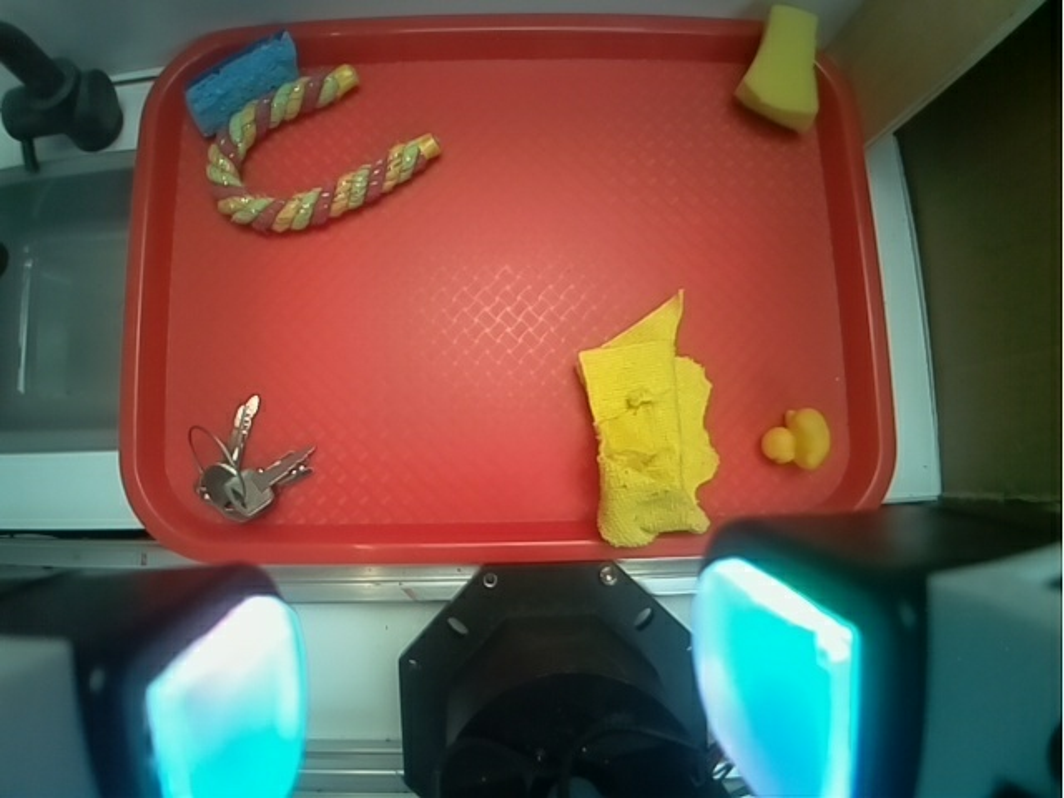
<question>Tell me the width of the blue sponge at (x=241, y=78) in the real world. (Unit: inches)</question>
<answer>around 1.0 in</answer>
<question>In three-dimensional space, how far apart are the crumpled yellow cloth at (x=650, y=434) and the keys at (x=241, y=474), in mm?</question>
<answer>around 214 mm</answer>
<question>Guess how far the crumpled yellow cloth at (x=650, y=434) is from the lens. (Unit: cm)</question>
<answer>around 28.0 cm</answer>
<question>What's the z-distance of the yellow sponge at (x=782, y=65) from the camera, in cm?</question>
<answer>around 29.2 cm</answer>
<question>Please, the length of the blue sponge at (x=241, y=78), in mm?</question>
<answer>around 71 mm</answer>
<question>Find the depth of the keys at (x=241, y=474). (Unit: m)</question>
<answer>around 0.284 m</answer>
